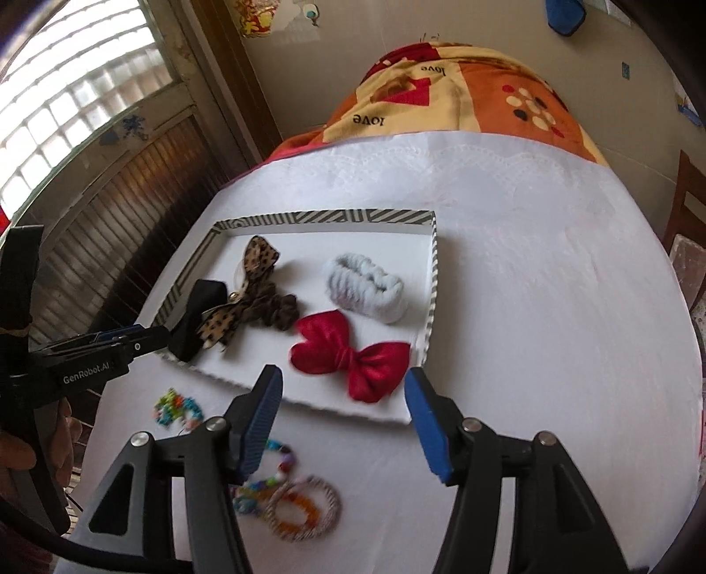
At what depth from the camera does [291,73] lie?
0.534 metres

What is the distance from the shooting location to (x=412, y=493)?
164 mm

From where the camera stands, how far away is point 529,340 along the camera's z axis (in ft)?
0.676

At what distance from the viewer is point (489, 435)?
67 millimetres

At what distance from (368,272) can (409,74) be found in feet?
1.612

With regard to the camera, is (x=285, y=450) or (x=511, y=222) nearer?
(x=285, y=450)

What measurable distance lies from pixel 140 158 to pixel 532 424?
72.9cm

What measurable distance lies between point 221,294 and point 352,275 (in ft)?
0.540

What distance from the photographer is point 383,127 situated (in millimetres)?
371

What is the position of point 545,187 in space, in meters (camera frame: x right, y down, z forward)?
(0.277, -0.155, 0.266)

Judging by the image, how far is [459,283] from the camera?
10.22 inches

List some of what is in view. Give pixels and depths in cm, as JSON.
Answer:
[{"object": "red bow", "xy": [353, 353], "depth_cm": 22.3}, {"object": "brown scrunchie", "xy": [252, 305], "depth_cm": 27.5}, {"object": "white cloth", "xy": [530, 265], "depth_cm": 24.7}, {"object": "orange patterned blanket", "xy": [441, 88], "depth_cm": 34.6}, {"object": "pale blue scrunchie", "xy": [366, 287], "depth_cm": 22.9}]

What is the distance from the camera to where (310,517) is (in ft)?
0.537

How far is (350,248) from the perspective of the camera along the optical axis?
12.70 inches

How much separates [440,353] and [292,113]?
30.19 inches

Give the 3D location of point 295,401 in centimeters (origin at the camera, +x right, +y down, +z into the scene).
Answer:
(-3.6, 7.8, 19.9)

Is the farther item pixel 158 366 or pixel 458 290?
pixel 158 366

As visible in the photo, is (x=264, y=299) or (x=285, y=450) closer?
(x=285, y=450)
